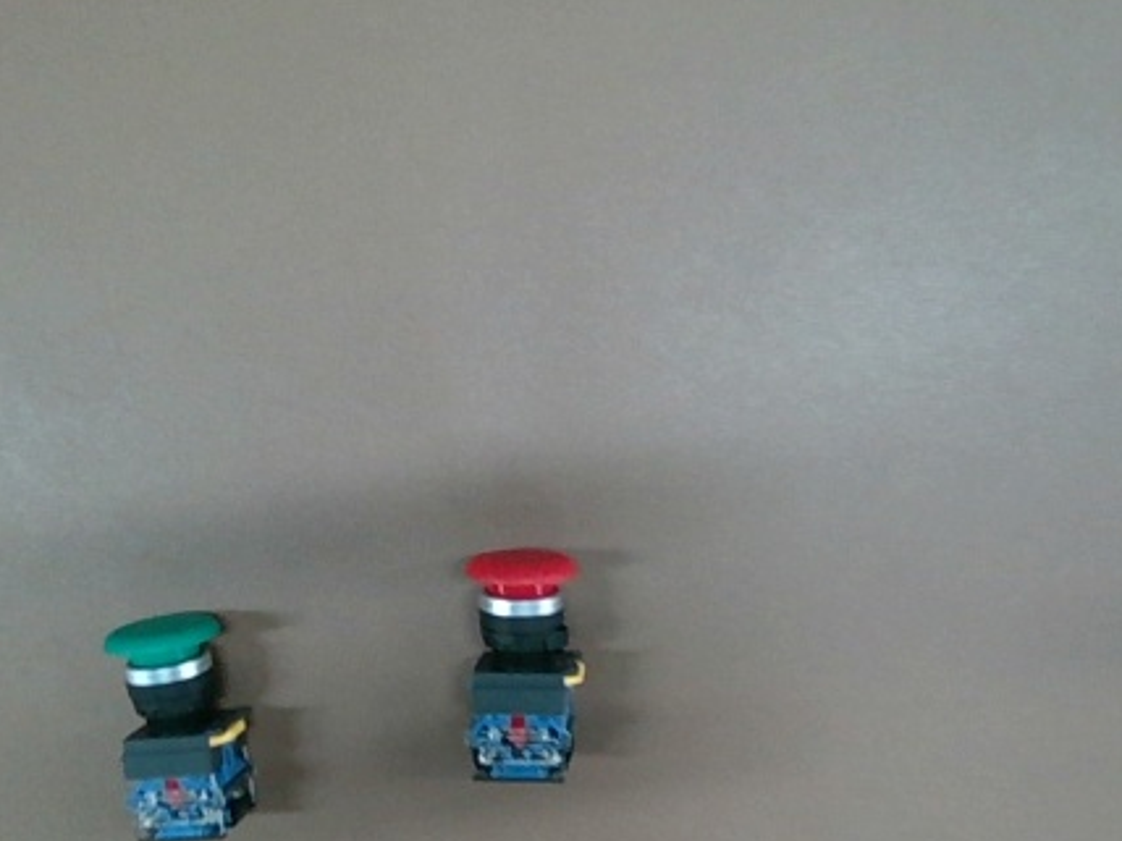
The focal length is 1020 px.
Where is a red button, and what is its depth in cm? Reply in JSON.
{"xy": [512, 575], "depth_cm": 34.0}
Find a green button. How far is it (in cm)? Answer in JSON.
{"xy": [163, 640], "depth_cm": 34.7}
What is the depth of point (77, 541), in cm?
37.3
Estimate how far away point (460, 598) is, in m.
0.373
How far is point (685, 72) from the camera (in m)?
0.340
